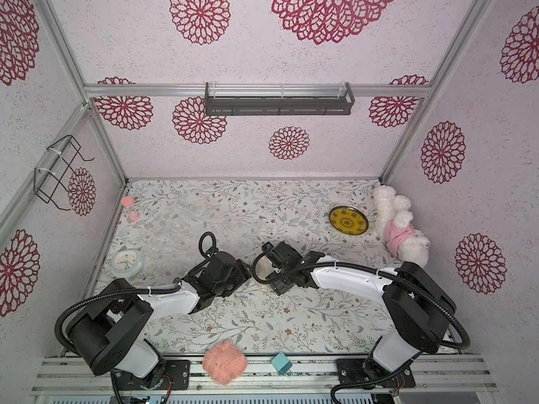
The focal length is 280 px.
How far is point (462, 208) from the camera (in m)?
0.852
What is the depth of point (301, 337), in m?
0.820
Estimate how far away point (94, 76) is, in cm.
92.1
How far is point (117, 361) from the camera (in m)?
0.461
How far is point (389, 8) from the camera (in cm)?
78.0
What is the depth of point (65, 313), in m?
0.426
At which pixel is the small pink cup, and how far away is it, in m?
(134, 215), 1.083 m
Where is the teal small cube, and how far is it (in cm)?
(281, 363), 76.0 cm
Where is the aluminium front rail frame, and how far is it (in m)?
(60, 374), 0.771 m
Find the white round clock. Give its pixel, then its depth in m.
(128, 262), 0.945 m
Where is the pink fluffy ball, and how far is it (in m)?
(225, 362), 0.723 m
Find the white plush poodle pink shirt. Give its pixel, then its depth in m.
(394, 217), 0.938 m
